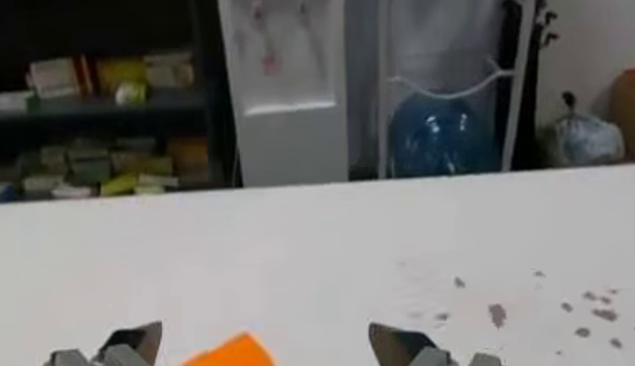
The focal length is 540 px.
Guess how far the point at (353, 295) is from the lens. 0.335 m
Give the depth of the point at (98, 343) relative to the camera. 0.305 m
Please tell me the depth of the point at (7, 337) as seen from the camera. 0.311 m
What distance is the point at (470, 351) from the camera at? 0.296 m
0.45 m — is the point at (549, 274) closer than that to the camera? yes
